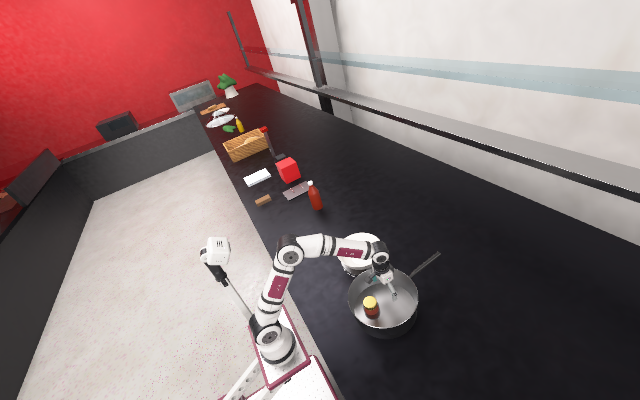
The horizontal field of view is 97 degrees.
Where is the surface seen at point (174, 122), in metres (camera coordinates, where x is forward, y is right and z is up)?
(5.589, -2.866, 1.526)

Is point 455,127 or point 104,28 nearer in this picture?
point 455,127

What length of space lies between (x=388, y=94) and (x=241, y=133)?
1.89m

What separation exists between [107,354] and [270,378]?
7.694 ft

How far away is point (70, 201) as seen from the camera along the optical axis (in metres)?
4.78

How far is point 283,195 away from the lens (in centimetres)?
225.4

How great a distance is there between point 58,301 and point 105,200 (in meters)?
2.58

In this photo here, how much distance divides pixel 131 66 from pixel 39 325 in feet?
15.22

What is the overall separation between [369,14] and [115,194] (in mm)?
5540

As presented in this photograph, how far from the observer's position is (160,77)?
18.842 feet

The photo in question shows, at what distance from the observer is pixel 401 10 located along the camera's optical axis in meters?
2.57

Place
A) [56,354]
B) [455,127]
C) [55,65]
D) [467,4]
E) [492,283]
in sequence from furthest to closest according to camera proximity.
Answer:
1. [55,65]
2. [56,354]
3. [467,4]
4. [455,127]
5. [492,283]

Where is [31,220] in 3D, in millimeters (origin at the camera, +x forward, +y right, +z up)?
(3714, -3777, -268)

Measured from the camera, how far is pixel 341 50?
373.0 centimetres

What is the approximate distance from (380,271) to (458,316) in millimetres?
389

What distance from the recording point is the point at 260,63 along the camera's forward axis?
6.46 m

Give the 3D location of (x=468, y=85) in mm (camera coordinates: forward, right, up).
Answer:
(2317, 1213, 935)

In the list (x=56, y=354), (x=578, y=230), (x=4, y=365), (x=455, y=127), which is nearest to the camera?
(x=578, y=230)

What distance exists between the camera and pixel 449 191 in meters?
1.81

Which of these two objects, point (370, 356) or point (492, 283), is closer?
point (370, 356)

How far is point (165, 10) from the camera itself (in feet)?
17.47

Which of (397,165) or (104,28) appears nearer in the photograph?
(397,165)

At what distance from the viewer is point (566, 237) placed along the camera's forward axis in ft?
4.42
